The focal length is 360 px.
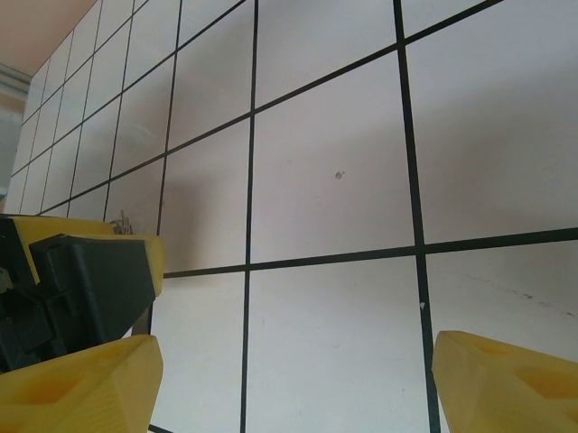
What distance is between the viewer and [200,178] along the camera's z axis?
254mm

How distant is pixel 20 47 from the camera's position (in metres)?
0.618

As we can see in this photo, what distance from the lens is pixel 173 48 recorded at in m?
0.321

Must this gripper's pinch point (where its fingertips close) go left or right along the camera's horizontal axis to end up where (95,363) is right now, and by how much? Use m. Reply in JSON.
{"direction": "left", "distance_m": 0.043}

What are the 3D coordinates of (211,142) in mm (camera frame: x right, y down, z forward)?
(-55, -55, 254)

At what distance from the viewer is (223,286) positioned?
21.6 centimetres

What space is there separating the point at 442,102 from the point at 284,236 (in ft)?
0.328

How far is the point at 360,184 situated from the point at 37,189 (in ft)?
1.707

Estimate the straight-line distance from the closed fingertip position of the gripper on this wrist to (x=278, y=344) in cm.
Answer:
9.3

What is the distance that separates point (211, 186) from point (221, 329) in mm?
95

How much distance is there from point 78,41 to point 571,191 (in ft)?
2.063

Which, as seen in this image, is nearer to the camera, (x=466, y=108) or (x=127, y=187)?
(x=466, y=108)

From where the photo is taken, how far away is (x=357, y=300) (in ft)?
0.521

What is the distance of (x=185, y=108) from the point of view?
28.7cm

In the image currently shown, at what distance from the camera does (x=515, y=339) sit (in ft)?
0.391

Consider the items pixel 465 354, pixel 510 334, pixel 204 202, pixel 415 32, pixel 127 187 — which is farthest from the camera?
pixel 127 187

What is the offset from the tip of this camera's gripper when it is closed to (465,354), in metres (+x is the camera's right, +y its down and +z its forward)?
(0.036, -0.005, -0.016)

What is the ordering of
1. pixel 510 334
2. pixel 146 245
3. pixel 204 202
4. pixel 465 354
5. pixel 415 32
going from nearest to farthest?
pixel 465 354 → pixel 510 334 → pixel 415 32 → pixel 146 245 → pixel 204 202

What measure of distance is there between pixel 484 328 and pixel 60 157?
0.518 meters

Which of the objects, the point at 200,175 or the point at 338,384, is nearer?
the point at 338,384

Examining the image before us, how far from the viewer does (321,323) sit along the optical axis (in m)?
0.168

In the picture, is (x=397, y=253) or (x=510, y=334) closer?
(x=510, y=334)

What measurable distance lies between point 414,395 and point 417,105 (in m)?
0.121

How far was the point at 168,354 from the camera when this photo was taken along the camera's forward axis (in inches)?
9.35

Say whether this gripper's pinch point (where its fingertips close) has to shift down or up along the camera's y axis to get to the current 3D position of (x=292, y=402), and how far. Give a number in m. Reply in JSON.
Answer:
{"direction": "down", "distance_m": 0.053}

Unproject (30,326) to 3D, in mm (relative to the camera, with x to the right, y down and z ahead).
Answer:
(-110, 45, 151)

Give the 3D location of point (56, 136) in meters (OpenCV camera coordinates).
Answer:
(-0.327, -0.118, 0.497)
